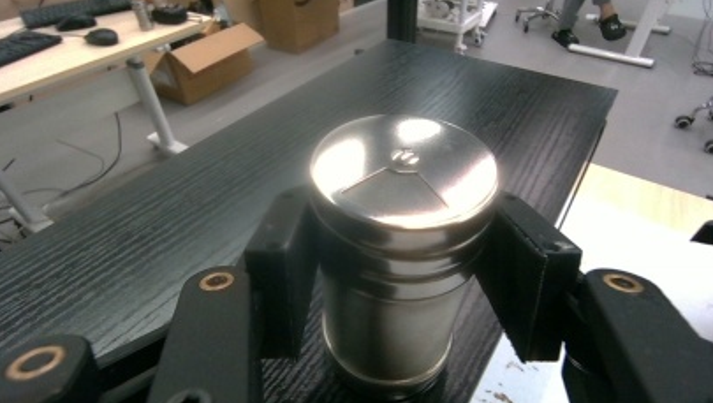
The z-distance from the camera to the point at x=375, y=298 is 0.072m.
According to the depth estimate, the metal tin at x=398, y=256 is 0.064m from the camera.
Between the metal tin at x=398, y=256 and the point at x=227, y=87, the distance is 2.431m.
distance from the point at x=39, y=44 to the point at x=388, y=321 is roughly 1.370m
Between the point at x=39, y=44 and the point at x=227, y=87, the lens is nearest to the point at x=39, y=44.
